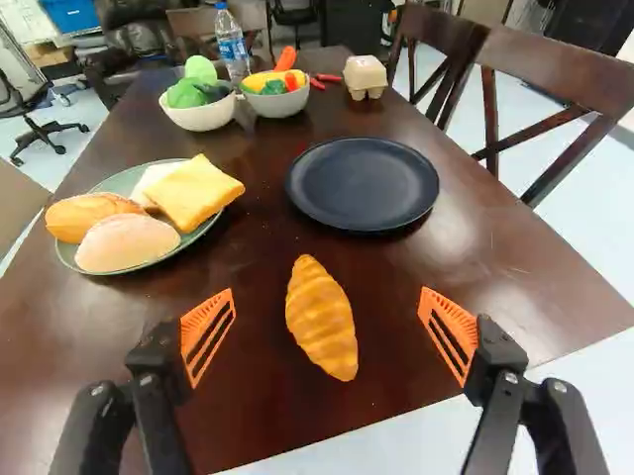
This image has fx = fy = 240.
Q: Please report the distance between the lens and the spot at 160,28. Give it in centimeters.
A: Approximately 197 cm.
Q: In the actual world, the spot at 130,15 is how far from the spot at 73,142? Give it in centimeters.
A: Approximately 122 cm.
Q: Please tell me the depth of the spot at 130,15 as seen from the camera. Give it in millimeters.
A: Approximately 1875 mm.
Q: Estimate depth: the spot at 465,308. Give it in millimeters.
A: Approximately 272 mm.
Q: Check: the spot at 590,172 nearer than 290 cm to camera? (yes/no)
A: Yes.
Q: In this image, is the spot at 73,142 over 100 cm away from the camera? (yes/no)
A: Yes.
